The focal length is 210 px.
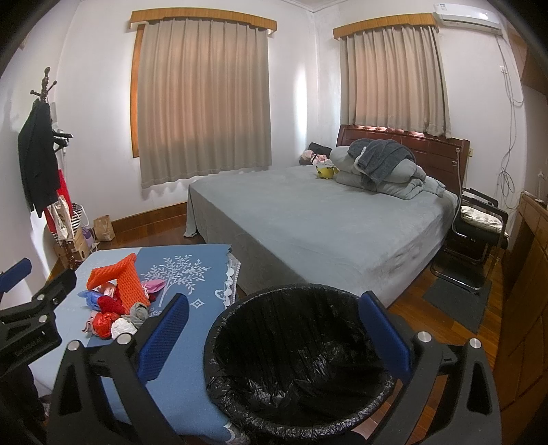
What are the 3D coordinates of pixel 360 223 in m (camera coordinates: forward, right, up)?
(0.897, 0.387, 0.042)

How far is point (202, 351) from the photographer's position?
314mm

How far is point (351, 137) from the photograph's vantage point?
2478mm

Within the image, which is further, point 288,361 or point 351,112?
point 351,112

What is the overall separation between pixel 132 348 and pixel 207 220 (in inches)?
58.43

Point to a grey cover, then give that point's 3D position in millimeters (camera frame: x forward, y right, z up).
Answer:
(308, 219), at (949, 153, 63)

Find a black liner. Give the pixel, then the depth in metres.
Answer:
(294, 356), 0.411 metres

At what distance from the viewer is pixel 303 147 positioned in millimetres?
2983

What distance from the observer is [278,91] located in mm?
2372

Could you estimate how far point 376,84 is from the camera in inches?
73.06

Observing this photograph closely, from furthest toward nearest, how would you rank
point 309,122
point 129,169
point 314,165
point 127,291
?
point 309,122 → point 314,165 → point 129,169 → point 127,291

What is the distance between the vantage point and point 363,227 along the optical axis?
854 mm

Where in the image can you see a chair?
[480,225]

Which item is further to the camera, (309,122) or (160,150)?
(309,122)

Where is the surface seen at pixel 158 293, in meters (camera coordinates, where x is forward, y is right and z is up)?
(0.444, -0.287, -0.148)

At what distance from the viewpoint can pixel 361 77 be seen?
1980mm

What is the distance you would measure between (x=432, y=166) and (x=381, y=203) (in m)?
1.222

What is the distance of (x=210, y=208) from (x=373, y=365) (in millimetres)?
1271

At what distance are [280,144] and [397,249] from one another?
7.913 feet

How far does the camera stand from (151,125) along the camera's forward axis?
1675 millimetres
